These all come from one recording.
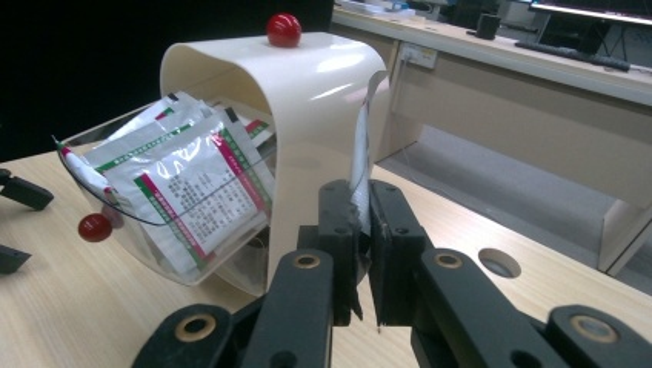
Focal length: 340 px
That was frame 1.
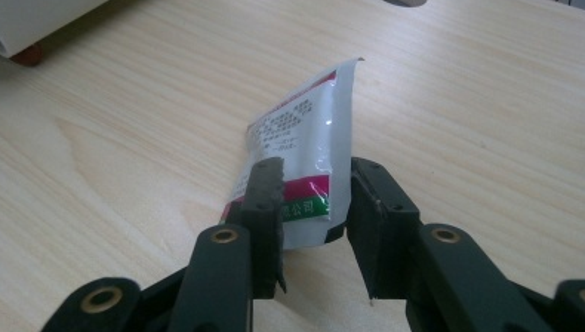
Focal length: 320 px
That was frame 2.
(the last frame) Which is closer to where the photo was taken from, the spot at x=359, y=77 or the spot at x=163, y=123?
the spot at x=163, y=123
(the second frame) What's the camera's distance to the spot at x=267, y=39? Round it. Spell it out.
twenty-two centimetres
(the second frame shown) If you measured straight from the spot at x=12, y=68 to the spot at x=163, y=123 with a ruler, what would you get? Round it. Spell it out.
ten centimetres
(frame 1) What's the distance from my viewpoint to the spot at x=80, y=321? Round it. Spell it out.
twenty-seven centimetres
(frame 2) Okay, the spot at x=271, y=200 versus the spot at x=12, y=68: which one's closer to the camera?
the spot at x=271, y=200
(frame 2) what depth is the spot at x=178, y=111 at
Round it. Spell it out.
seventeen centimetres
